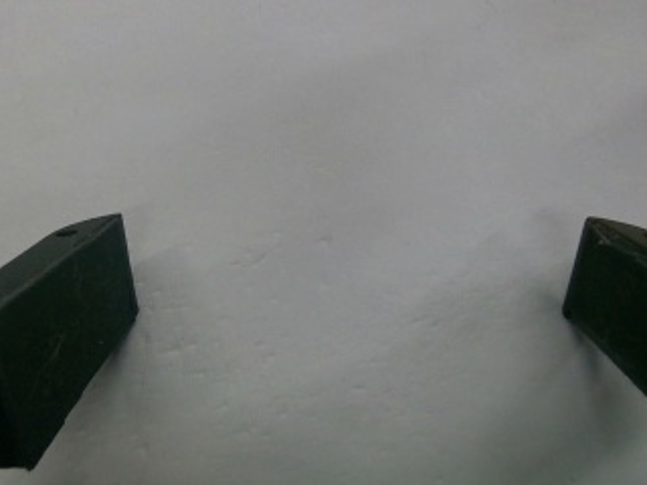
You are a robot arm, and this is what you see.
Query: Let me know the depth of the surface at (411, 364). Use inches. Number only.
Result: 3.7
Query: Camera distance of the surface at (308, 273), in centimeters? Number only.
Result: 10.0
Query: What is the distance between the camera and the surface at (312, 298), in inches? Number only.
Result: 3.8
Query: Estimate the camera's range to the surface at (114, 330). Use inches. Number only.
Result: 3.1
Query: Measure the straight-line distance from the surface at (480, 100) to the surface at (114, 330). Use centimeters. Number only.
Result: 10.5
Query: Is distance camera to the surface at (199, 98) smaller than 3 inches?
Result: no
